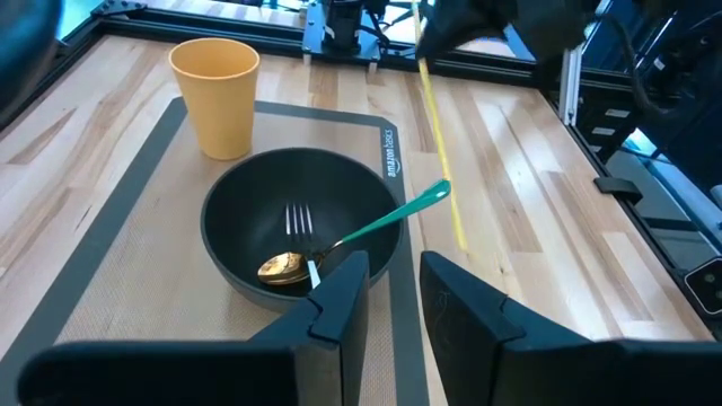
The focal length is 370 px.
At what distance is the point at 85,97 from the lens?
45.1cm

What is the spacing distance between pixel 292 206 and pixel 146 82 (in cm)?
31.7

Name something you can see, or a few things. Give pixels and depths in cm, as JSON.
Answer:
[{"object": "gold spoon", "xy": [283, 267], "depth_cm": 30.3}, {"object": "silver fork", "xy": [296, 220], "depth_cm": 34.3}, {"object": "bowl", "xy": [239, 214], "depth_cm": 31.3}]

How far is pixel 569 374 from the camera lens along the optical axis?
42 mm

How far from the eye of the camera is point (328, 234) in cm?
34.7

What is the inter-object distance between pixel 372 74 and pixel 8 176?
479mm

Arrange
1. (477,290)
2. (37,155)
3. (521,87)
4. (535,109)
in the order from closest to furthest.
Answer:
(477,290), (37,155), (535,109), (521,87)

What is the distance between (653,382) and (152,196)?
0.406 meters

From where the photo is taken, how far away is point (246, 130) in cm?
39.8

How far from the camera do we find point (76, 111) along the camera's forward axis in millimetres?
430

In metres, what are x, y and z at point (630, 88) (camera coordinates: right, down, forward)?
(0.496, -0.220, 0.672)

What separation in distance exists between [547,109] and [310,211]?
1.590 ft

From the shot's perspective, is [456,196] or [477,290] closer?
[477,290]

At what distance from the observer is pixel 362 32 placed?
62.9cm

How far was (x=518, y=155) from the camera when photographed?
51.3cm

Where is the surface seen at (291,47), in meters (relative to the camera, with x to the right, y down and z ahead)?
(-0.117, -0.257, 0.591)

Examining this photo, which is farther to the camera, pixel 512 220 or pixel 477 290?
pixel 512 220

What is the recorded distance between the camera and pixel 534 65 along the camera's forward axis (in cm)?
67.6
